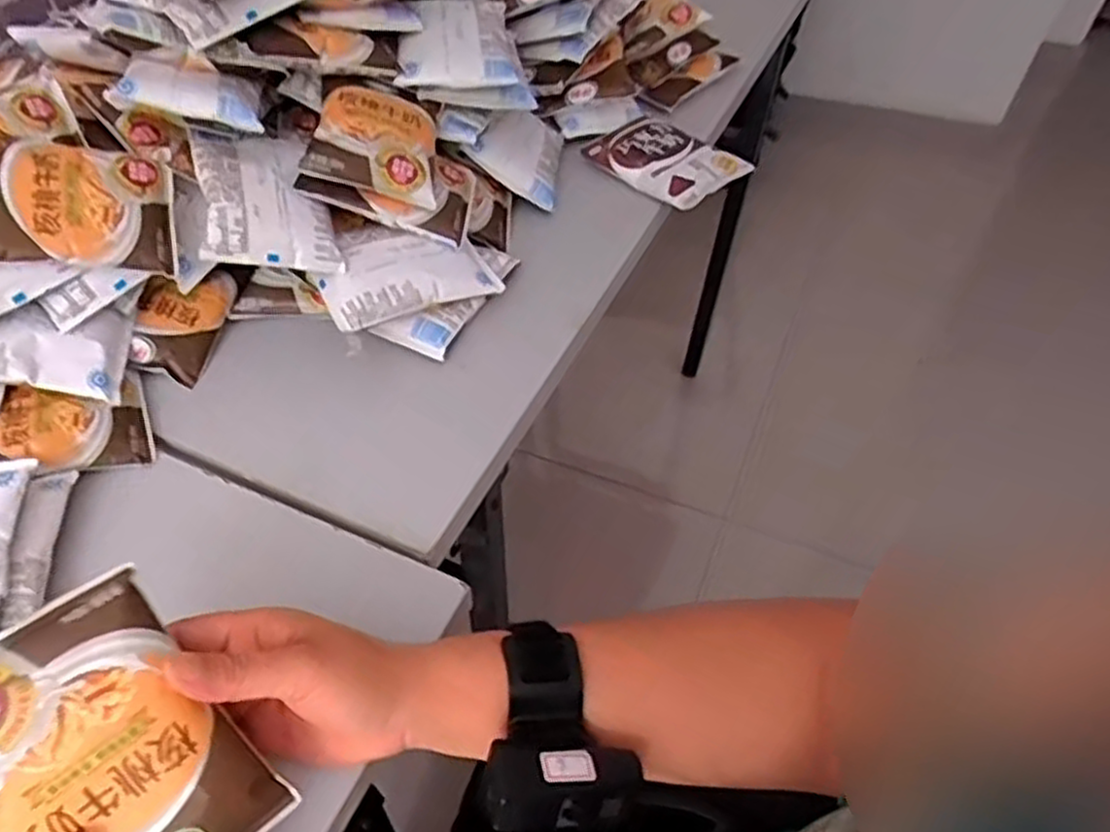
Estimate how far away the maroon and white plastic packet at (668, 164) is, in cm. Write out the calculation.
Edges: (582, 151), (753, 169)
Real size ~ 16.0 cm
Size in the image = sqrt((753 - 582)**2 + (169 - 151)**2) = 172 px
Focal length ~ 750 px
Distance from the camera = focal length * real size / size in the image = 750 * 16.0 / 172 = 69.8 cm
